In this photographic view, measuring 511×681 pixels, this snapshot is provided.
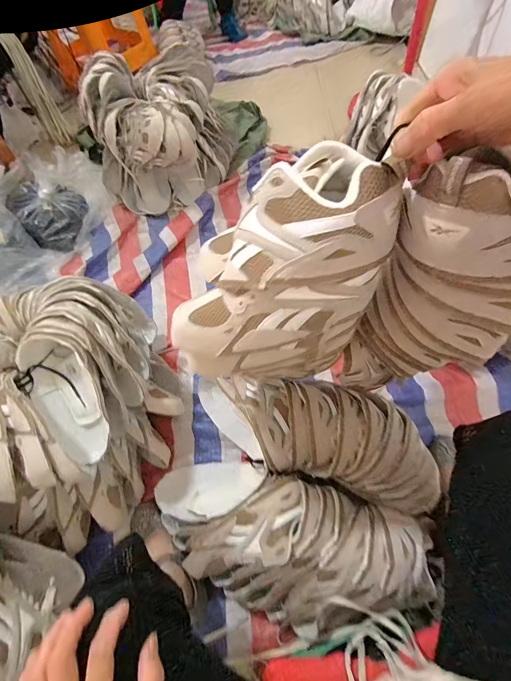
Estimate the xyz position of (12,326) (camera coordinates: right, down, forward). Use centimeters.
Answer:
(-52.6, -3.0, 70.7)

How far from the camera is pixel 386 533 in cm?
51.3

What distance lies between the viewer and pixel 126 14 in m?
1.61

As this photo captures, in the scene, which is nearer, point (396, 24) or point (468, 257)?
point (468, 257)

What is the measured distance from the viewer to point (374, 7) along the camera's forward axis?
1498 mm

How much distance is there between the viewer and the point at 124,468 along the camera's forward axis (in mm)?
651

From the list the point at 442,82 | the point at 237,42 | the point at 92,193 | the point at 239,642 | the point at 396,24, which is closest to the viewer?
the point at 442,82

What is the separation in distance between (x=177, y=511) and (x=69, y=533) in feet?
0.66

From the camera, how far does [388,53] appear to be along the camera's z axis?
148.2 centimetres

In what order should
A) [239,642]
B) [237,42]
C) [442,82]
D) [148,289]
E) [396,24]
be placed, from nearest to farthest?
[442,82]
[239,642]
[148,289]
[396,24]
[237,42]

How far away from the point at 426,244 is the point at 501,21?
1.25 metres

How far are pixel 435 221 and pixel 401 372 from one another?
26.0cm

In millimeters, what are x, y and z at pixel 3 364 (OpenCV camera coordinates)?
(-523, 49, 678)

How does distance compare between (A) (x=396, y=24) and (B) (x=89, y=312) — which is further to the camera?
(A) (x=396, y=24)

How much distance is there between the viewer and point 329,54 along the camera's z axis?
1.57 metres

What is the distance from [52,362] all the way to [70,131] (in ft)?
3.96

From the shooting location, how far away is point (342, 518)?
0.55m

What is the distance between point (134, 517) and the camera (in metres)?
0.65

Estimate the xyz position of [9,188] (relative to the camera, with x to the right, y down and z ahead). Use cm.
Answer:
(-79.1, -48.9, 104.8)

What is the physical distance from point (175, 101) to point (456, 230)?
1002mm

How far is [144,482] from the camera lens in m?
0.69

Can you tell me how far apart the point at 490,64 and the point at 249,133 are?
1179mm

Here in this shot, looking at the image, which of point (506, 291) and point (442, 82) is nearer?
point (442, 82)
